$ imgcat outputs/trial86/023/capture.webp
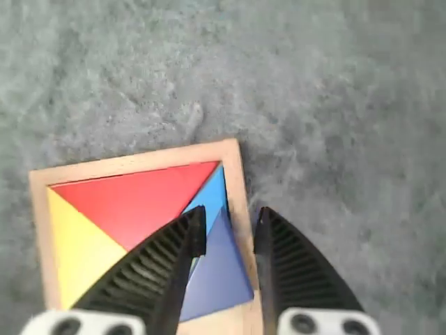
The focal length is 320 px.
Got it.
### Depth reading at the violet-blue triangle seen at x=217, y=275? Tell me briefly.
Somewhere near 16.3 cm.

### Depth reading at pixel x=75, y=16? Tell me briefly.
Looks like 18.5 cm.

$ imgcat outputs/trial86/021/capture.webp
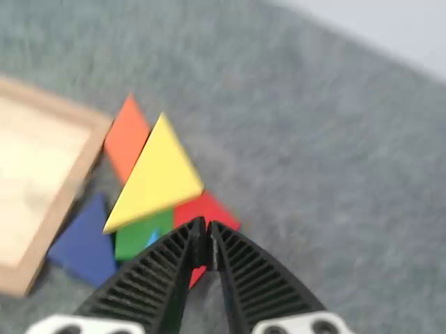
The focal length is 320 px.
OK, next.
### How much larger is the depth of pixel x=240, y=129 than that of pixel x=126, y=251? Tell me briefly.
8.0 cm behind.

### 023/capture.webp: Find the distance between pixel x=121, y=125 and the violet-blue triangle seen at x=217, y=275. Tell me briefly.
Approximately 10.0 cm.

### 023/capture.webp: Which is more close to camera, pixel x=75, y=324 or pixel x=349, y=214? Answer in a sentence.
Pixel x=75, y=324 is closer.

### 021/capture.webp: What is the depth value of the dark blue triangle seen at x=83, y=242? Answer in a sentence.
Its depth is about 18.5 cm.

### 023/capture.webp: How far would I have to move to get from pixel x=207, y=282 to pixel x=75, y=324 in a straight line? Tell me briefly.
About 9.9 cm apart.

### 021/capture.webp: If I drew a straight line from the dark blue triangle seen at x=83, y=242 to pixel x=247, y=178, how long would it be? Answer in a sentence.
My estimate is 12.5 cm.

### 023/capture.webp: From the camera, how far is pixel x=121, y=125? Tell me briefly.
Approximately 18.4 cm.

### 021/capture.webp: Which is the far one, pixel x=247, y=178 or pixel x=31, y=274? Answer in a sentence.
It would be pixel x=247, y=178.

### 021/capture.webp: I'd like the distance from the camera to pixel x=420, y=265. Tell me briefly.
Depth: 26.8 cm.

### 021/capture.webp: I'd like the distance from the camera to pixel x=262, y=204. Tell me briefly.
Estimated at 24.4 cm.

